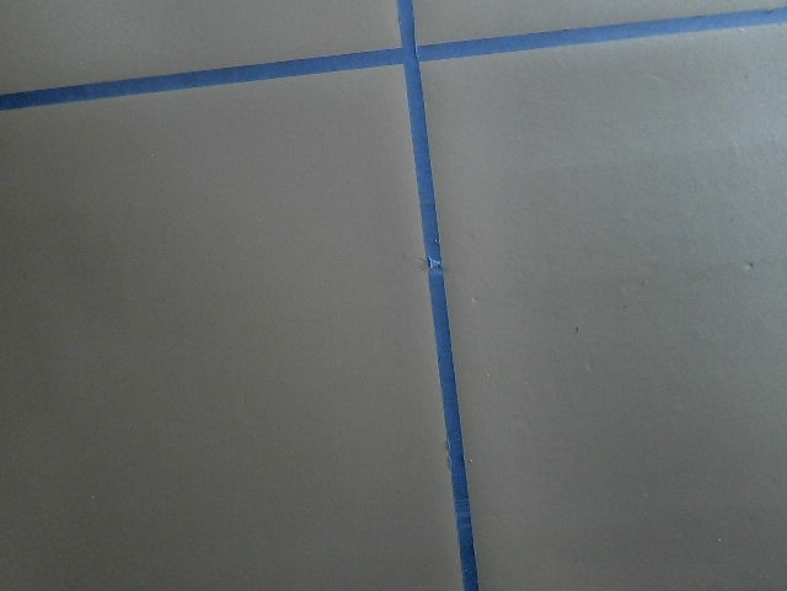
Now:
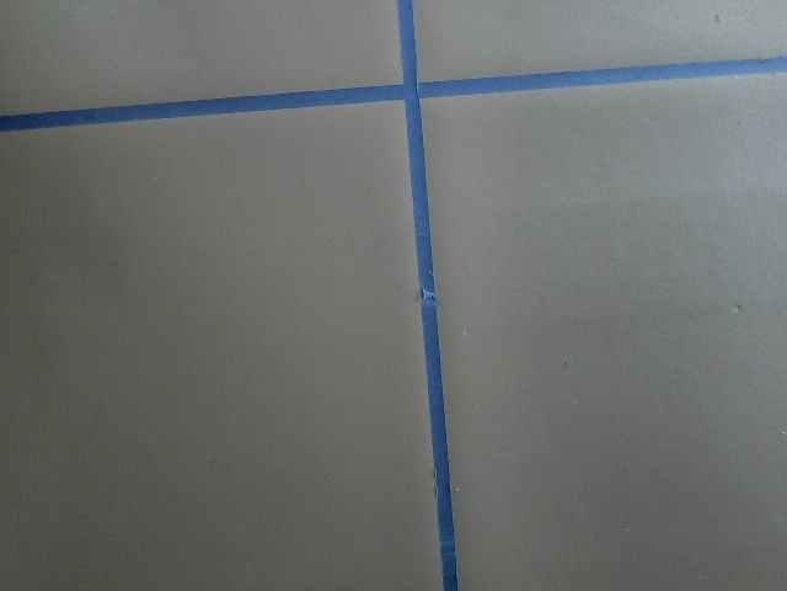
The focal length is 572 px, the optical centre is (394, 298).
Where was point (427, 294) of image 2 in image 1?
[433, 263]
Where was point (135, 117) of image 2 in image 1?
[128, 92]
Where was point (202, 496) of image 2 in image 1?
[212, 477]
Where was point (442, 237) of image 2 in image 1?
[446, 203]
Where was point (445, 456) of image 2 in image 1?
[458, 426]
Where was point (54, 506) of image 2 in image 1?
[63, 492]
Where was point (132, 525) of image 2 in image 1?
[142, 508]
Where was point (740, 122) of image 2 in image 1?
[747, 75]
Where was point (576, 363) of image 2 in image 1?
[587, 328]
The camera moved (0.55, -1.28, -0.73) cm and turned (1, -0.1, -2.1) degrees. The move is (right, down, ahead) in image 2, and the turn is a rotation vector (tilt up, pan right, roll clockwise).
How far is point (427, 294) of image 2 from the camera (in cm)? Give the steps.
In image 1: (433, 263)
Lens distortion: small
Corrected for the turn = (433, 263) rotated by (-1, 0.1, 2.1) degrees = (435, 274)
Shift in y = 274 - 294 = -20 px
Pixels from centre = 274 - 298 = -24 px
Depth = (focal length * move down - pixels from centre * move ahead) / shift = (572 * (-1.28) - (-24) * (-0.73)) / (-20) = (-732.16 - 17.52) / (-20) = -749.68 / (-20) = 37.5 cm
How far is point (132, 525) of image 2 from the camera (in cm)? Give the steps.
In image 1: (142, 508)
Lens distortion: small
Corrected for the turn = (142, 508) rotated by (-1, 0.1, 2.1) degrees = (134, 510)
Shift in y = 510 - 525 = -15 px
Pixels from centre = 510 - 298 = 212 px
Depth = (focal length * move down - pixels from centre * move ahead) / shift = (572 * (-1.28) - 212 * (-0.73)) / (-15) = (-732.16 - (-154.76)) / (-15) = -577.4 / (-15) = 38.5 cm
